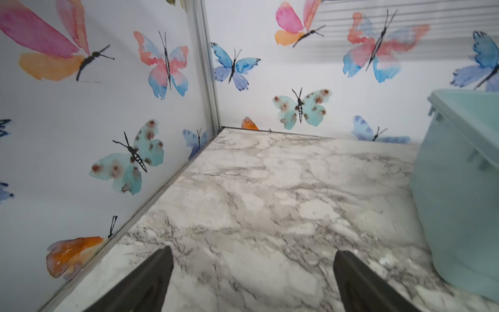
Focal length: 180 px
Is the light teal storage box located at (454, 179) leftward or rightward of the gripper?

right

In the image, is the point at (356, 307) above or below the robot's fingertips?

below

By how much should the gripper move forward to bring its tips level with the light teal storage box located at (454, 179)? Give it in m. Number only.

0.086

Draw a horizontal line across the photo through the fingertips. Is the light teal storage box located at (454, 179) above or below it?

above

